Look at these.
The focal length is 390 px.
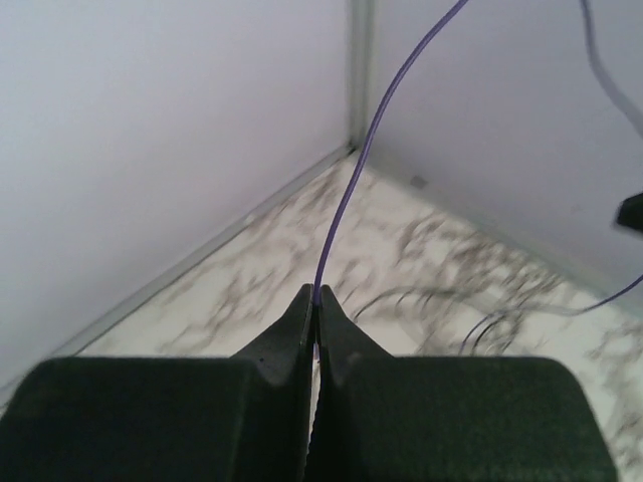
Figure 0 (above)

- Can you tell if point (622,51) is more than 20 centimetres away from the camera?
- Yep
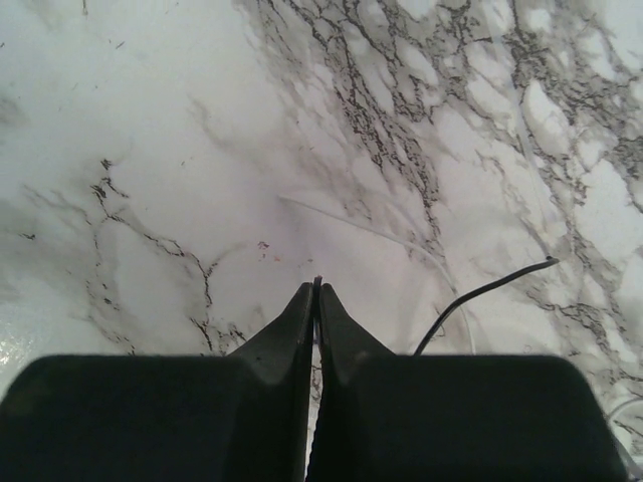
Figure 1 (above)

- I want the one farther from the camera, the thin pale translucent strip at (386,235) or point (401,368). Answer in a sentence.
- Of the pair the thin pale translucent strip at (386,235) and point (401,368), the one farther out is the thin pale translucent strip at (386,235).
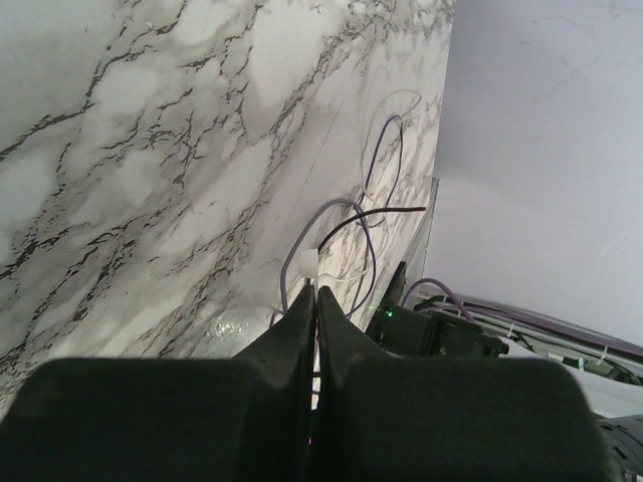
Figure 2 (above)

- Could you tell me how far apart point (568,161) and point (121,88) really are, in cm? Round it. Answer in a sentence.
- Measured in 3D, the distance from point (568,161) to point (121,88) is 65 centimetres.
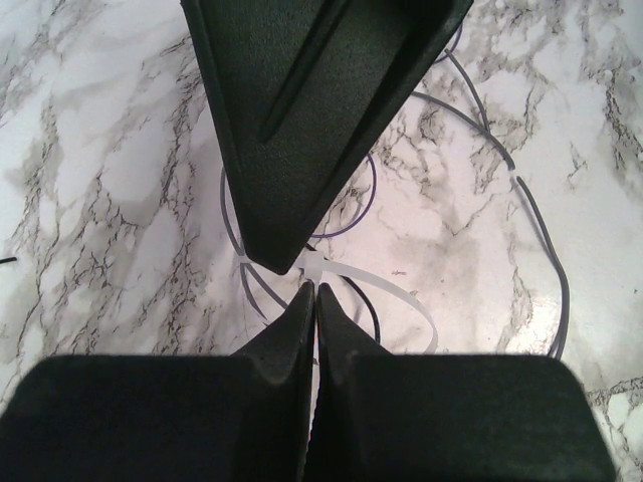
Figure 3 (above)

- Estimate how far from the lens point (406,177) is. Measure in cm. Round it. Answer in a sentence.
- Point (406,177) is at a depth of 25 centimetres.
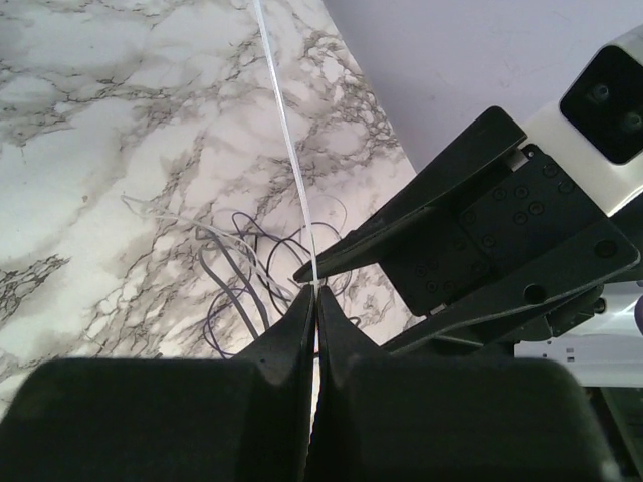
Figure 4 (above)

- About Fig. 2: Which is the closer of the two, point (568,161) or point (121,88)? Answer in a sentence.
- The nearer to the camera, of point (568,161) and point (121,88), is point (121,88).
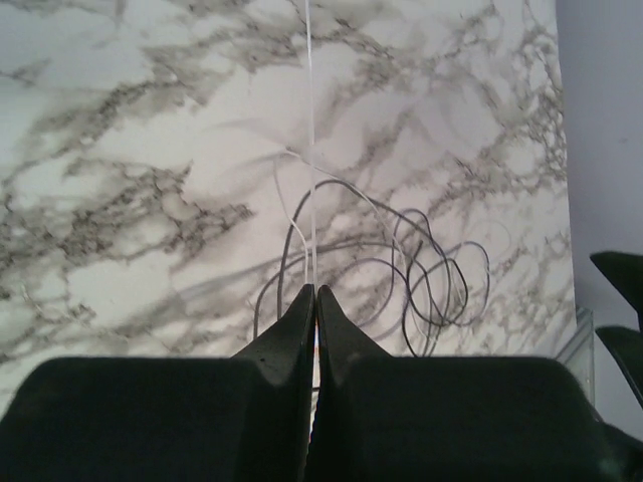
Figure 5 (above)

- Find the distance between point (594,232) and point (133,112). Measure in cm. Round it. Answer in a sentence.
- Taking depth into account, point (594,232) and point (133,112) are 77 centimetres apart.
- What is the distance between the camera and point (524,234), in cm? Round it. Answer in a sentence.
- The z-distance from the camera to point (524,234) is 55 centimetres.
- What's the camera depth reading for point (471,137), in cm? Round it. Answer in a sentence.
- From where the picture was taken, point (471,137) is about 45 centimetres away.
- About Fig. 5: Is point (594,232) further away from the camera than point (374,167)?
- Yep
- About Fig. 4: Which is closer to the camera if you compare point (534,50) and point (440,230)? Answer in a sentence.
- Between point (534,50) and point (440,230), the one that comes first in depth is point (440,230).
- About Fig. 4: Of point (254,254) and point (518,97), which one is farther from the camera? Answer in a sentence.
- Comparing point (254,254) and point (518,97), the more distant object is point (518,97).
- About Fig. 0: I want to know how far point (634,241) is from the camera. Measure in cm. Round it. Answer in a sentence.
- Point (634,241) is at a depth of 56 centimetres.
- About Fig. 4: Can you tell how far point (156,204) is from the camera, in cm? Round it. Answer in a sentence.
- The distance between the lens and point (156,204) is 38 centimetres.
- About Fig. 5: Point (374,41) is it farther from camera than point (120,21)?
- Yep
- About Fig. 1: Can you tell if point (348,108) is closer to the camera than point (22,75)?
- Nope
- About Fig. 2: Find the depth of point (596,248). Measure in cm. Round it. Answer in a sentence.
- Relative to the camera, point (596,248) sits at a depth of 65 centimetres.
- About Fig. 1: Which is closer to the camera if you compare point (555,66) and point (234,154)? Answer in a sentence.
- From the camera's viewpoint, the closer of point (555,66) and point (234,154) is point (234,154).
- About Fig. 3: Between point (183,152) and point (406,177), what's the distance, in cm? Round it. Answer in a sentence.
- As the crow flies, point (183,152) to point (406,177) is 15 centimetres.
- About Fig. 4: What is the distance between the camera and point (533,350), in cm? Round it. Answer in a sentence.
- The distance between the lens and point (533,350) is 47 centimetres.
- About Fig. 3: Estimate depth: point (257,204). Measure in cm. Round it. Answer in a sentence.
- As far as I can tell, point (257,204) is 10 centimetres from the camera.
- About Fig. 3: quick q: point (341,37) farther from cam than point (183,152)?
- Nope
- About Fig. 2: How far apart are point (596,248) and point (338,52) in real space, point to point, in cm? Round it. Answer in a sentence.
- From point (596,248) to point (338,52) it is 63 centimetres.
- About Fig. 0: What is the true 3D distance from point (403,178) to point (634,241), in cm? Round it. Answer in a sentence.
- Point (403,178) and point (634,241) are 38 centimetres apart.
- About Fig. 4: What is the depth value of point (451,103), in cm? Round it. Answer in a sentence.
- Seen from the camera, point (451,103) lies at a depth of 72 centimetres.
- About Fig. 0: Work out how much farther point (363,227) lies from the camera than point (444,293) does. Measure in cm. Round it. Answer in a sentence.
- From the camera, point (363,227) is more distant than point (444,293) by 9 centimetres.
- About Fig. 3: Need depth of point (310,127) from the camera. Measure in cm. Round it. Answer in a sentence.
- In camera coordinates, point (310,127) has a depth of 10 centimetres.
